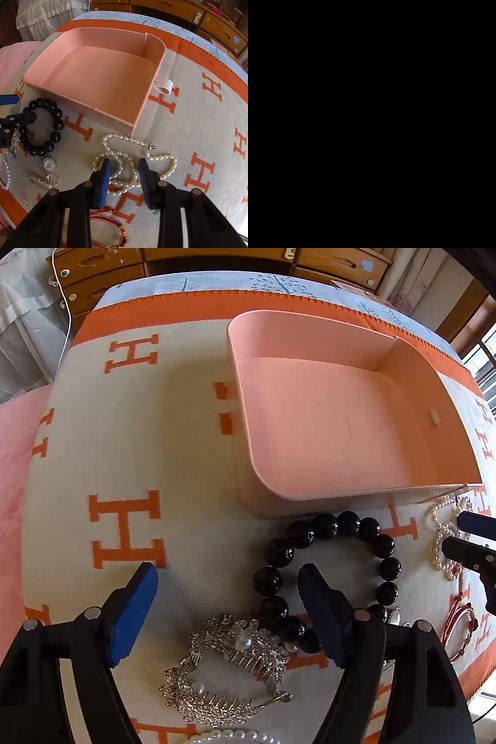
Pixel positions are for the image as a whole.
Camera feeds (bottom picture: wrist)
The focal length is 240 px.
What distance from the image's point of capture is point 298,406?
0.15 m

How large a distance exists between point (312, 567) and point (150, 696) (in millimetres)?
124

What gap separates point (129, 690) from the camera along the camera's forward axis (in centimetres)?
9.2

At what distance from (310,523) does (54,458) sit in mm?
172

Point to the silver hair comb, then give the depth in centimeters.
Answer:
(226,672), 10.4 centimeters

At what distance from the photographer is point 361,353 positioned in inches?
6.19

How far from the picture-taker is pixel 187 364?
6.02 inches

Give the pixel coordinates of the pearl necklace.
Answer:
(439,546)

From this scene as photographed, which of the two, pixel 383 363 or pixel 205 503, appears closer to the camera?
pixel 205 503

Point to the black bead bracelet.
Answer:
[331,575]

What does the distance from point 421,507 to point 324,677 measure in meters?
0.14

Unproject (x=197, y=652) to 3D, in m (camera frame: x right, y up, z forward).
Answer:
(-0.025, -0.082, 0.102)

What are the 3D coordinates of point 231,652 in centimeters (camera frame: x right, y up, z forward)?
(-0.7, -8.2, 10.4)

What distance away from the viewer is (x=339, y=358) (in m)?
0.16

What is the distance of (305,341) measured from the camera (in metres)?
0.15

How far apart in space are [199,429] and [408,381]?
7.56 inches

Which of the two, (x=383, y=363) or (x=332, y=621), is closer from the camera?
(x=332, y=621)

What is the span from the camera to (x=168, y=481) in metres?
0.13

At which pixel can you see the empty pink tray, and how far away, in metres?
[307, 330], 0.136 metres

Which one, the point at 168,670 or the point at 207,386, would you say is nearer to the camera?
the point at 168,670

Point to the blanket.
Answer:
[187, 461]

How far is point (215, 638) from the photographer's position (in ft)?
0.34
